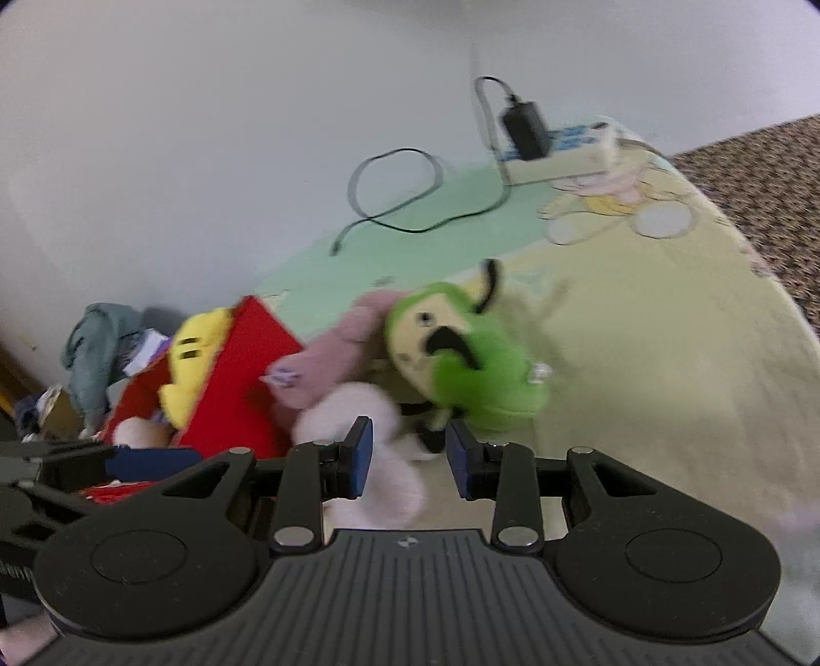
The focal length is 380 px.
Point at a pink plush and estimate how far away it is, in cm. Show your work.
Pixel: (337, 357)
Endpoints: (327, 331), (361, 374)
Apparent size = sqrt((361 - 327)^2 + (374 - 331)^2) = 55 px
Physical size: about 4.1 cm
Depth = focal length * physical size / apparent size = 380 * 4.1 / 55 = 28.3 cm
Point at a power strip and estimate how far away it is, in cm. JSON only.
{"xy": [579, 149], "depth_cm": 37.8}
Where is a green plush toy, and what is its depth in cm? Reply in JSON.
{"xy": [451, 348], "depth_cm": 21.7}
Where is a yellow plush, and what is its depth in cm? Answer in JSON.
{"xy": [195, 348], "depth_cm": 26.3}
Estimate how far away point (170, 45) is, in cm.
42.5
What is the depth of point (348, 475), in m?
0.095
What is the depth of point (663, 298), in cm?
23.5
